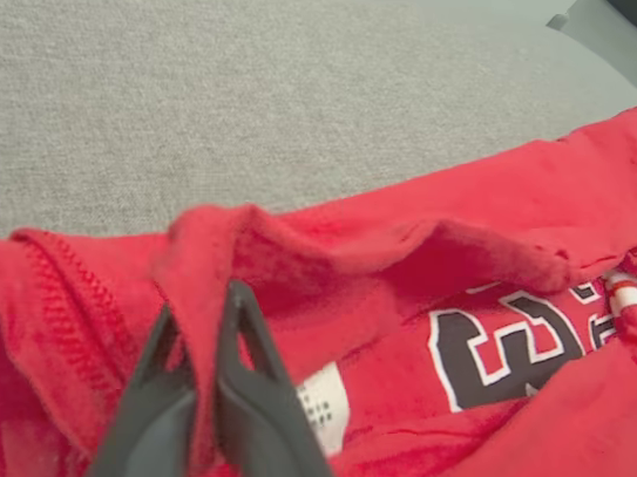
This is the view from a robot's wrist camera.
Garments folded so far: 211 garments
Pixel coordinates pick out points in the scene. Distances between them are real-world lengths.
**Question:** How far is the spot at pixel (106,80) located from the spot at pixel (381,377)?
**Answer:** Around 5.4 in.

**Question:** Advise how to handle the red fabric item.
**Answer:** Grip it gently by a raised fold and lift slowly so that it doesn't snag or stretch.

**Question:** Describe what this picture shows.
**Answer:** A dark gripper is at a crumpled red garment with black and white lettering, lying on a grey textured surface.

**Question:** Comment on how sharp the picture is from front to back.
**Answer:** The nearest part of the fabric and the gripper are blurry, while the surface behind is in better focus.

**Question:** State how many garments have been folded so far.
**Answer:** 211 garments

